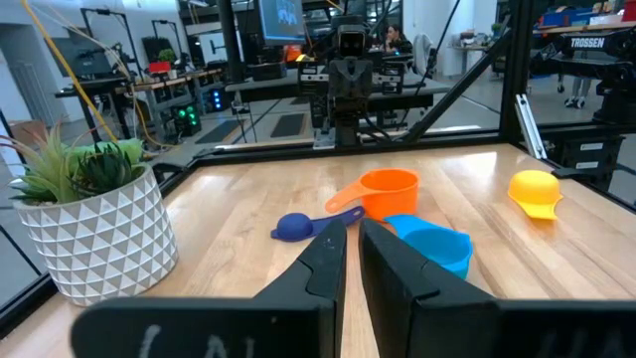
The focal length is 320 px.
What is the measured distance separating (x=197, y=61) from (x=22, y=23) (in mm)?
2444

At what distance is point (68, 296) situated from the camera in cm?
34.7

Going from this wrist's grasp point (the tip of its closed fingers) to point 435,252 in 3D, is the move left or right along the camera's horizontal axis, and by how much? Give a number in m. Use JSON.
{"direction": "right", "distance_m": 0.117}

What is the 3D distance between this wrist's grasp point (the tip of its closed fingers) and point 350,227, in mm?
345

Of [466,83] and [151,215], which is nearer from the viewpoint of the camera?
[151,215]

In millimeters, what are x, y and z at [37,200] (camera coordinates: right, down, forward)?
(-289, 19, 325)

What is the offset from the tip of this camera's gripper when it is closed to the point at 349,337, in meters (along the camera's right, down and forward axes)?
(0.015, 0.116, 0.169)

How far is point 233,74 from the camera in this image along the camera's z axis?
1.170 meters

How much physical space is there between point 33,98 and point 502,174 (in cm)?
642.2

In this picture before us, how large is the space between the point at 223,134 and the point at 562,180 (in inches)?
178.13

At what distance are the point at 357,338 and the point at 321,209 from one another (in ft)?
0.833

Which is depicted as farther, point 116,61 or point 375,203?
point 116,61

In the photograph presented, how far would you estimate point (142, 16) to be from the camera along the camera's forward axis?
4924mm

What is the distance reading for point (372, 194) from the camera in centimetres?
42.9

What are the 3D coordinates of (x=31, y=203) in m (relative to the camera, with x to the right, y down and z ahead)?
(-0.294, 0.021, 0.323)

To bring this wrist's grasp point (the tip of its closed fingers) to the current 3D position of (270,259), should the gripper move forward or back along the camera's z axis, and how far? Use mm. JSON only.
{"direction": "forward", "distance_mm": 291}

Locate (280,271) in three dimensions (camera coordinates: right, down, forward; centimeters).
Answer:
(-4.6, 10.5, 37.6)

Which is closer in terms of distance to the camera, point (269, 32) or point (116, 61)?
point (269, 32)

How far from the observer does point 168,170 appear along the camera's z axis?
70.5 centimetres

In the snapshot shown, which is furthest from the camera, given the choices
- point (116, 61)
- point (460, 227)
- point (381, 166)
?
point (116, 61)

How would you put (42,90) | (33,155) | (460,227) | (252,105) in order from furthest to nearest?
(42,90), (252,105), (460,227), (33,155)

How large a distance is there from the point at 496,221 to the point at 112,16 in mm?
5932

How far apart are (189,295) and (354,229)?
0.221 m

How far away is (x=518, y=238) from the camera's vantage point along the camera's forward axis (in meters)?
0.389

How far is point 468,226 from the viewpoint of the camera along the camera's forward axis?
0.424m

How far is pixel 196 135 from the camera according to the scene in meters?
4.760

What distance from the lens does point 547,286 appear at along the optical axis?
12.22 inches
